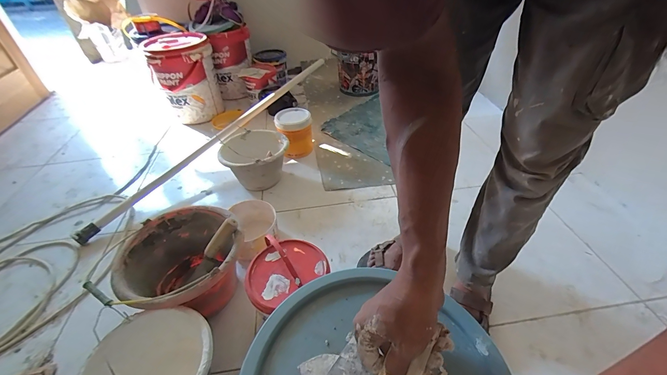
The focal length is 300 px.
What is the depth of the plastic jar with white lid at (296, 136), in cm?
132.4
